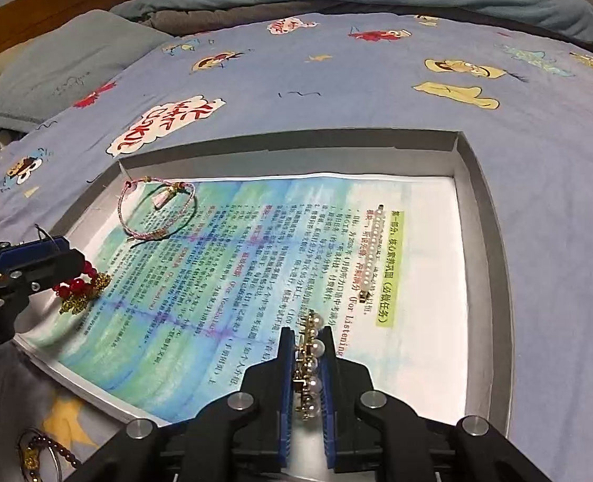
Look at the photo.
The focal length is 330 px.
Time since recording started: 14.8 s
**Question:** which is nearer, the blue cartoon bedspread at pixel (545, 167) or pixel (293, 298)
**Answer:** pixel (293, 298)

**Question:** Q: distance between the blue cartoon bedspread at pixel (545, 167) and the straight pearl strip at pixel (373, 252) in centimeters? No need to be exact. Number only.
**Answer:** 17

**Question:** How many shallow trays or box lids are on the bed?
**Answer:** Just one.

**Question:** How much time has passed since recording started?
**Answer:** 14.8 seconds have passed since recording started.

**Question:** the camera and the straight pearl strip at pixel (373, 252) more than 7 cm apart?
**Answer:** yes

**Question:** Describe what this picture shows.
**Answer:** A black gripper holds a pearl-decorated piece over a shallow grey tray lined with printed paper, with other jewellery in and around it, on a blue cartoon-patterned bedspread.

